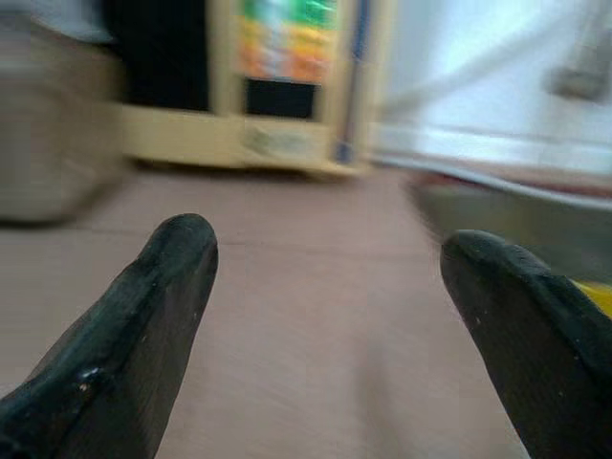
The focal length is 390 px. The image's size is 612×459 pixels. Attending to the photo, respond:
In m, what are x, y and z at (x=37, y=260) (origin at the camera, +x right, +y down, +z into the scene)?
(-0.167, 0.019, 0.234)

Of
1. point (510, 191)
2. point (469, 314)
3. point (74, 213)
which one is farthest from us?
point (510, 191)

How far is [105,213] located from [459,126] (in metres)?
0.43

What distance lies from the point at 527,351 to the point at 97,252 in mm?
251

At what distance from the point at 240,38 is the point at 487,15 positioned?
31.9cm

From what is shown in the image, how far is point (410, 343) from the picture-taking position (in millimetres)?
203

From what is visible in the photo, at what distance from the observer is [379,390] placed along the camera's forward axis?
17.5cm

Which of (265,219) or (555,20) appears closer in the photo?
(265,219)

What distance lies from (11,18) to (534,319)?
28.9cm

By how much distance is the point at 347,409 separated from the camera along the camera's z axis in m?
0.17

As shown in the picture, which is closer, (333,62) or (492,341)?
(492,341)

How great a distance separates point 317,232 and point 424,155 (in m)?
0.28

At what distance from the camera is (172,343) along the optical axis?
73mm

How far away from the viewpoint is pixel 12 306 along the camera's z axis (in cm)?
19.9

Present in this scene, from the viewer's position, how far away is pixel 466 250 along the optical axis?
0.10m

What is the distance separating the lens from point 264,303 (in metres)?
0.22

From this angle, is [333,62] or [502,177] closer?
[333,62]

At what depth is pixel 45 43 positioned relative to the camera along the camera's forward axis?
227 mm

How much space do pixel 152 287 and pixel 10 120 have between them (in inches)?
8.91

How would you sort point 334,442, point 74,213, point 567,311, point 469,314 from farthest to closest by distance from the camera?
point 74,213 → point 334,442 → point 469,314 → point 567,311

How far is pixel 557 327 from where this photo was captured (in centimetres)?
6.4

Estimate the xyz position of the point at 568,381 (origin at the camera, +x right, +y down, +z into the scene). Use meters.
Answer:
(0.042, 0.025, 0.062)

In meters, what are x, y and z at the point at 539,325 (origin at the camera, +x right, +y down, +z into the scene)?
(0.041, 0.017, 0.067)
